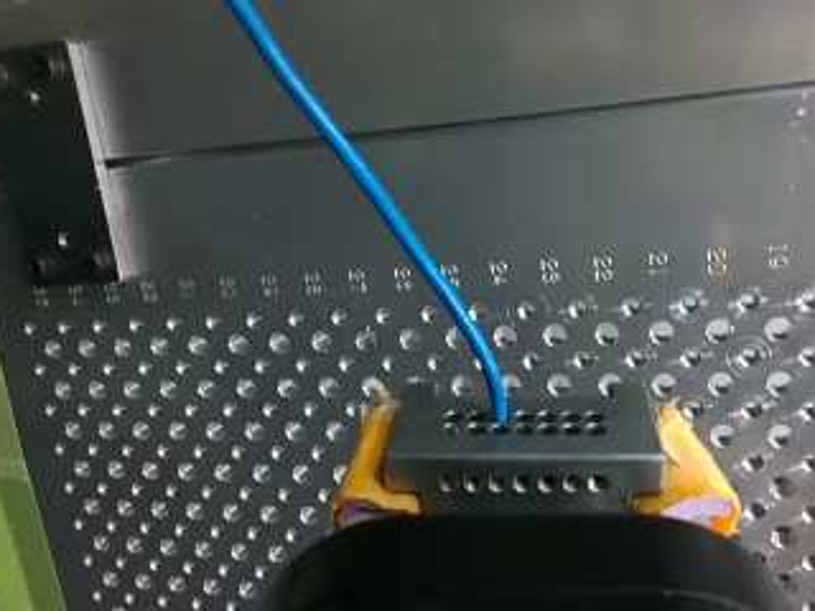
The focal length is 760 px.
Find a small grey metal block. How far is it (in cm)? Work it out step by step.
Location: (569, 459)
Edge pixels: (388, 449), (660, 449)
Span in the image = 660 - 388 = 272 px
Real span ≈ 3.9 cm
Depth = focal length · real span / span in the image = 760 · 3.9 / 272 = 10.9 cm
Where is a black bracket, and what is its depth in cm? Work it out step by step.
Location: (36, 92)
Edge pixels: (25, 48), (76, 284)
Span in the image = √((76 - 25)² + (284 - 48)²) = 241 px
Real span ≈ 9.9 cm
Depth = focal length · real span / span in the image = 760 · 9.9 / 241 = 31.2 cm
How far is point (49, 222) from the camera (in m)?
0.336
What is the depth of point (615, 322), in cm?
28.4
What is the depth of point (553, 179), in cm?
27.7
